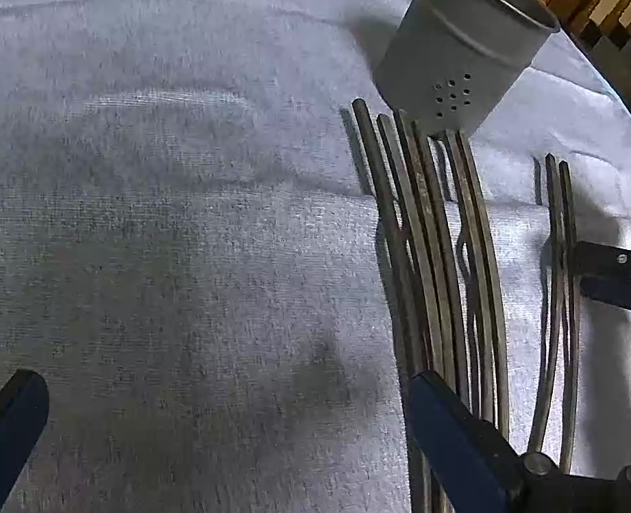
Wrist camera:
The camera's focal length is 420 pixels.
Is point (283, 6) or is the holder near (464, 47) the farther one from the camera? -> Point (283, 6).
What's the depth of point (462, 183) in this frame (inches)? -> 8.7 in.
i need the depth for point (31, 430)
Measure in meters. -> 0.079 m.
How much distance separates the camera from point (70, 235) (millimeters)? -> 148 mm.
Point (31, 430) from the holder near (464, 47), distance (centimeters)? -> 24.1 cm.
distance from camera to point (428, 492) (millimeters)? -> 151 mm.
